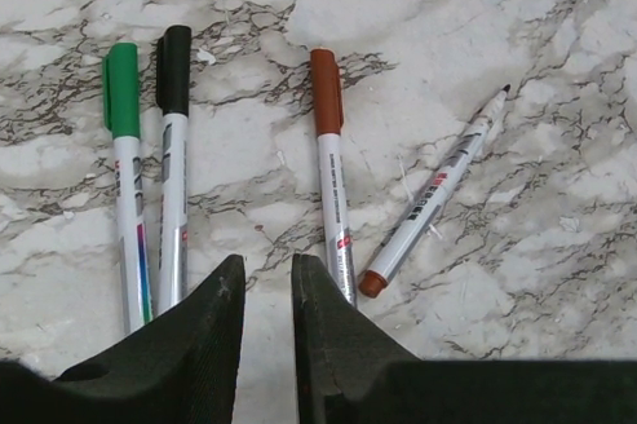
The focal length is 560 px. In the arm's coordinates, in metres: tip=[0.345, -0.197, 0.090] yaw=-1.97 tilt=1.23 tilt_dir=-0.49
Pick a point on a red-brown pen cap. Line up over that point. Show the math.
Red-brown pen cap: pixel (323, 61)
Spot straight below the gripper: (225, 308)
Error right in the image ≈ 0.037 m
Error up in the image ≈ 0.110 m
Image right, in the arm's axes = (cos(yaw), sin(yaw)) = (cos(-1.97), sin(-1.97)) = (-0.389, -0.921)
Image up, in the arm's axes = (-sin(yaw), cos(yaw)) = (0.921, -0.389)
Move = error right · image right + error up · image up = 0.037 · (-0.389, -0.921) + 0.110 · (0.921, -0.389) = (0.087, -0.077) m
Target = tip + move = (0.345, -0.197) + (0.087, -0.077) = (0.432, -0.274) m
Distance to move = √(0.087² + (-0.077)²) = 0.116 m
Lined up before the move (within 0.02 m)? 0.116 ≥ 0.02, so no
